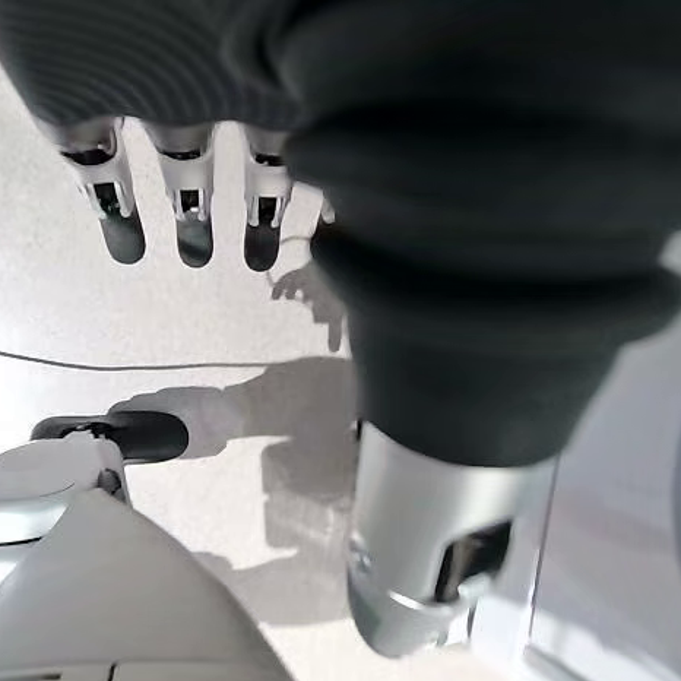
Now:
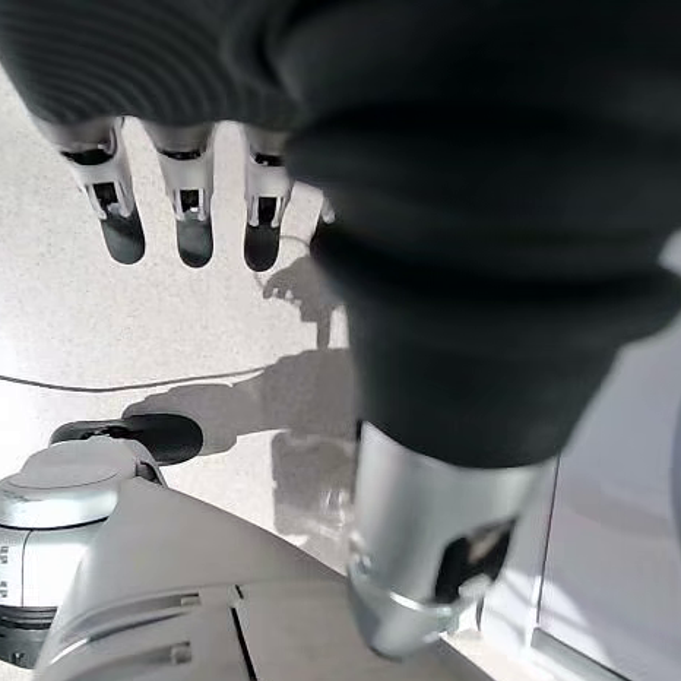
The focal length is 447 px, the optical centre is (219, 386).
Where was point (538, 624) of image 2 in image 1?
[530, 638]
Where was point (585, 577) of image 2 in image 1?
[580, 592]
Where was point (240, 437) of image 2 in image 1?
[230, 436]
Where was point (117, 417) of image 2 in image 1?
[101, 412]
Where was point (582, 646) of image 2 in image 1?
[576, 661]
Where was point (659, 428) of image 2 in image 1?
[661, 438]
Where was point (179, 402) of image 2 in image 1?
[165, 400]
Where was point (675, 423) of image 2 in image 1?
[678, 432]
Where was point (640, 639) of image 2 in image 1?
[636, 658]
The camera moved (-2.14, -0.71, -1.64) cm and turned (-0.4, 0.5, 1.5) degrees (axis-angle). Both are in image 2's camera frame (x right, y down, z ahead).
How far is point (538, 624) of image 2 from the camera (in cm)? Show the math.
Match in image 1: (530, 638)
Lens distortion: small
Corrected for the turn = (530, 638) rotated by (0.4, -0.5, -1.5) degrees = (529, 624)
Shift in x = 529 - 538 = -9 px, too small to triangulate
Estimated depth ~ 55.6 cm
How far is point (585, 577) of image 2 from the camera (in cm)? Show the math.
Match in image 1: (580, 592)
Lens distortion: too large to triangulate
Estimated depth ~ 51.5 cm
